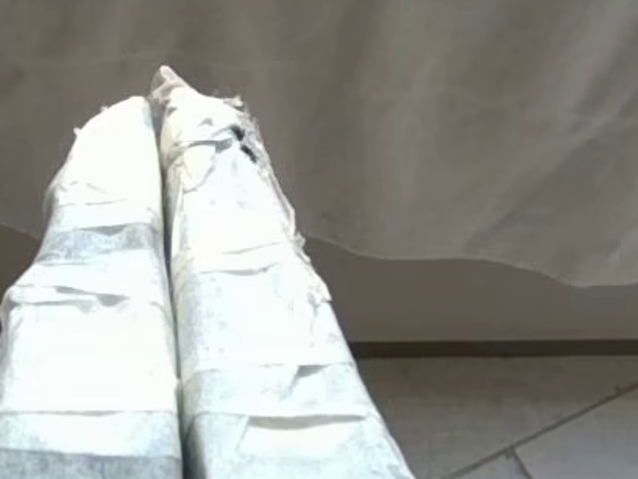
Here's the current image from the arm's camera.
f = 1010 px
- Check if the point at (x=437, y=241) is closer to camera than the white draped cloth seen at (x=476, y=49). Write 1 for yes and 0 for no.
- 0
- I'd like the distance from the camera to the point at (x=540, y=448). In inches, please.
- 29.4 in
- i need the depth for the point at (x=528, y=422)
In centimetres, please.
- 75.4 cm
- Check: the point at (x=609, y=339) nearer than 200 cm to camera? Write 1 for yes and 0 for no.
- 1
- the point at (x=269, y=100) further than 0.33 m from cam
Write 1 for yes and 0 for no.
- 1
